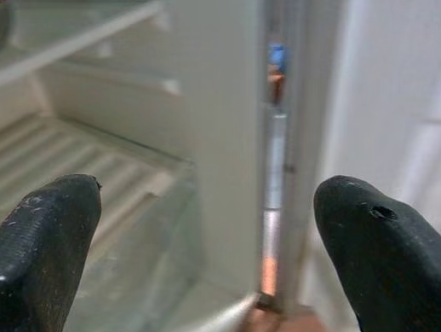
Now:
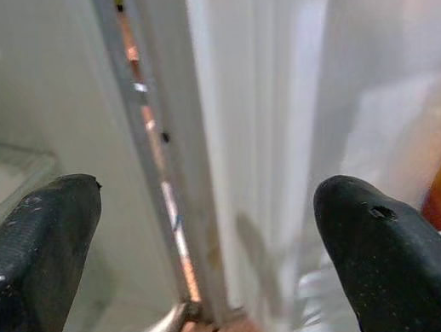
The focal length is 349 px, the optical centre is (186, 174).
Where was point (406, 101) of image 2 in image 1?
out of view
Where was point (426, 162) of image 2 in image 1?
out of view
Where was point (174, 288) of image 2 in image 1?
[257, 279]
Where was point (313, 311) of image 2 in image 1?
hidden
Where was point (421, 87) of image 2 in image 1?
out of view
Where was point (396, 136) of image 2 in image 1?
out of view
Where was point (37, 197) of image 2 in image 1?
on the gripper
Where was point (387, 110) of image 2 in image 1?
out of view
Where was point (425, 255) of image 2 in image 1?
on the gripper
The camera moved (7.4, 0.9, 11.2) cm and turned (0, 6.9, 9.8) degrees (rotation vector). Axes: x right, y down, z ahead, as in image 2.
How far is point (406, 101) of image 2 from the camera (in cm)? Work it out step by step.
In image 1: out of view, so can't triangulate
Depth by eye: about 25.1 cm
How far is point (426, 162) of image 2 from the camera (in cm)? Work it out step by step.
In image 1: out of view, so can't triangulate
Depth by eye: about 29.7 cm
